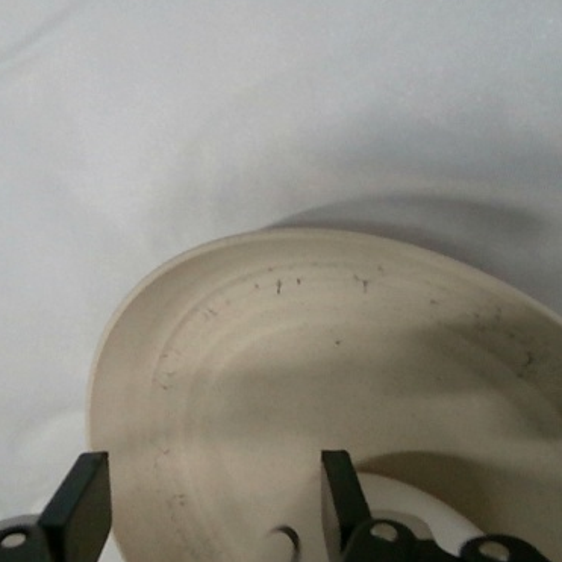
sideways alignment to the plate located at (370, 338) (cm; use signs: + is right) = +5.1
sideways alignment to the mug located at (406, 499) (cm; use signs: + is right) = +6.4
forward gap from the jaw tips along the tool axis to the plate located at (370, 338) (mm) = 36
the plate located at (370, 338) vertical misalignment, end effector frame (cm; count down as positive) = -3.1
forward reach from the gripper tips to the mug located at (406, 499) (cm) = 3.2
